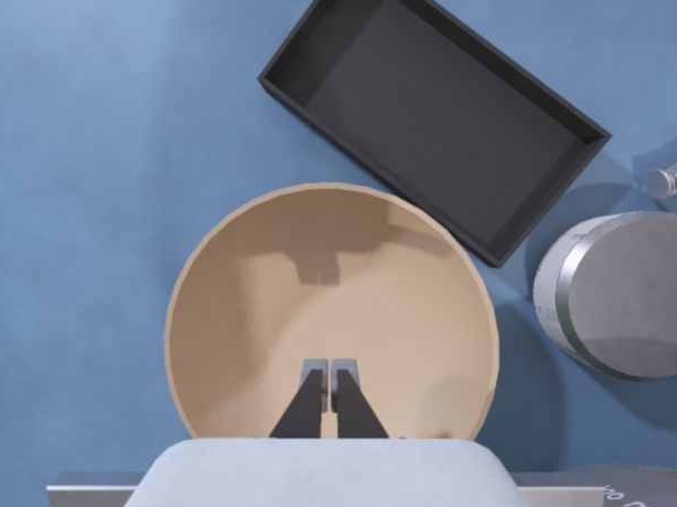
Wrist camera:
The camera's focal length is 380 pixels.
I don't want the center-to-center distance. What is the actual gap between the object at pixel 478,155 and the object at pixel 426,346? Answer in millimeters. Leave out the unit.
14
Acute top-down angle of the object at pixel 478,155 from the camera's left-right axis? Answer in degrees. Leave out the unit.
38
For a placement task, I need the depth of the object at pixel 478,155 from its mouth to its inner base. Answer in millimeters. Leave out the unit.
15
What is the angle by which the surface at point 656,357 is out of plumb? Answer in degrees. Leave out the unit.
90
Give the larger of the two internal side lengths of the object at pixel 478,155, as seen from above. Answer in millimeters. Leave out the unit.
164
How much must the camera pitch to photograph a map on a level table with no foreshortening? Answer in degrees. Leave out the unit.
5
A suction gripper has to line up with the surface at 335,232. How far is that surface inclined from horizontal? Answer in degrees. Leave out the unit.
36
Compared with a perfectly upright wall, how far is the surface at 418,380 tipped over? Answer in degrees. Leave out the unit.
60
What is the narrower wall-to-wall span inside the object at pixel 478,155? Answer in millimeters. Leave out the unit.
83
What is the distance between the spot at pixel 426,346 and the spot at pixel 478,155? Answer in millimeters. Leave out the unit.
114
